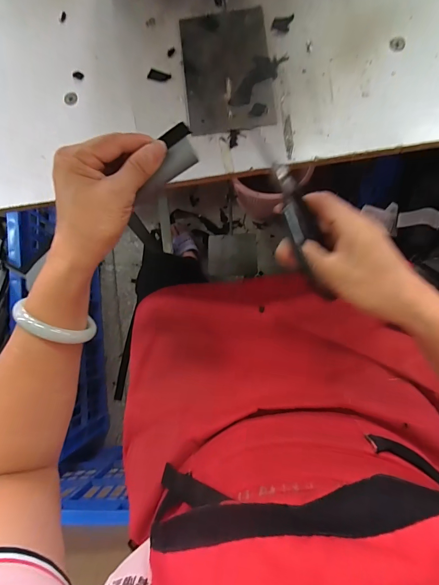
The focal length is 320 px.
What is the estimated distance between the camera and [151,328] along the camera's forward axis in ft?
1.593

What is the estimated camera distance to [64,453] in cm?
79.5

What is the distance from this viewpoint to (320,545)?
20.4 cm

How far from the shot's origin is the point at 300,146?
342 mm

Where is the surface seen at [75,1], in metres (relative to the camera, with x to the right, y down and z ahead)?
(-0.170, -0.344, 0.388)

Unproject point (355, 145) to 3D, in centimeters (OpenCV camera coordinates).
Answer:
(14.1, -15.2, 33.5)

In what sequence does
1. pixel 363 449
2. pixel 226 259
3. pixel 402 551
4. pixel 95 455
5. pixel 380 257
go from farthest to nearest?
pixel 95 455 → pixel 226 259 → pixel 363 449 → pixel 380 257 → pixel 402 551

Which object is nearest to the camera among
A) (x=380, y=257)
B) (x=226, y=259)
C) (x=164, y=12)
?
(x=380, y=257)

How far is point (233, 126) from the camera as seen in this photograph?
0.348 m

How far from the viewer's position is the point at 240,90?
0.353 m

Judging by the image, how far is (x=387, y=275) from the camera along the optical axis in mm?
256

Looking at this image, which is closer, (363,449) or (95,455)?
(363,449)

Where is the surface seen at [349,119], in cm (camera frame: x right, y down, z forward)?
(13.6, -18.1, 34.0)

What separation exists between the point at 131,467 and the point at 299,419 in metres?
0.243

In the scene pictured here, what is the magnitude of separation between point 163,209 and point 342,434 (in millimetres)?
758

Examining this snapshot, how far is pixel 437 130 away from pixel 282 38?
191 mm

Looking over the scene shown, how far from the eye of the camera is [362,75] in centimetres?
34.5

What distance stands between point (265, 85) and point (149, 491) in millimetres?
492

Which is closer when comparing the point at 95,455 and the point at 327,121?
the point at 327,121

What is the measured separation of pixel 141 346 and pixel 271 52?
0.408 meters

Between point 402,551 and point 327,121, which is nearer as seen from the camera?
point 402,551

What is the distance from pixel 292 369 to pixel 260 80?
35.4 centimetres

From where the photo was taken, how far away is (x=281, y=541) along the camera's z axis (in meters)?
0.210
